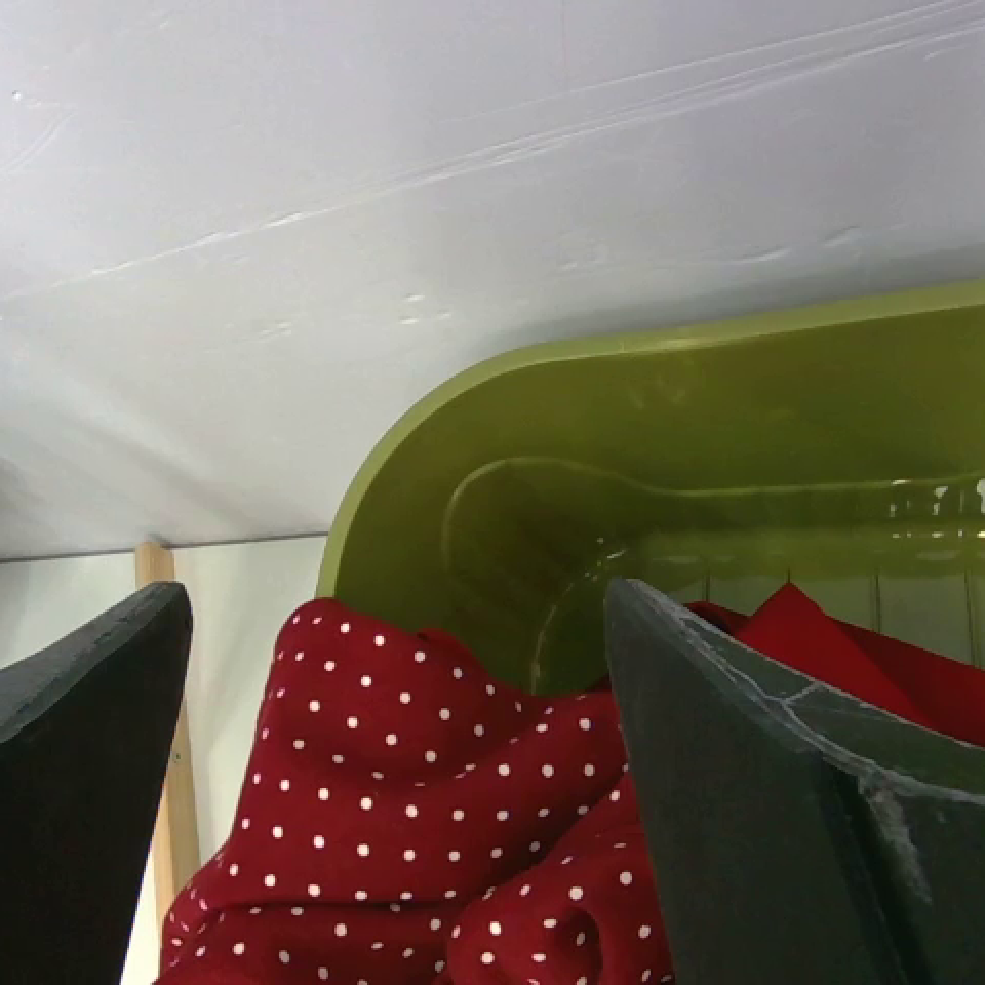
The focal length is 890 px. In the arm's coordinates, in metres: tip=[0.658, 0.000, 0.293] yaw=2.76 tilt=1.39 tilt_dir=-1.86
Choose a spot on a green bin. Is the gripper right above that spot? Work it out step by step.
Green bin: pixel (971, 452)
Spot straight below the gripper: (588, 734)
Gap right in the image ≈ 0.121 m
Gap up in the image ≈ 0.094 m
Image right, in the arm's axes = (cos(yaw), sin(yaw)) = (cos(2.76), sin(2.76)) = (-0.928, 0.372)
Image up, in the arm's axes = (-sin(yaw), cos(yaw)) = (-0.372, -0.928)
Move = gap right × image right + gap up × image up = 0.121 × (-0.928, 0.372) + 0.094 × (-0.372, -0.928) = (-0.147, -0.042) m
Goal = tip + move = (0.658, 0.000) + (-0.147, -0.042) = (0.511, -0.042) m
Length of the move = √((-0.147)² + (-0.042)²) = 0.153 m
Lined up (within 0.02 m)? 0.153 ≥ 0.02, so no
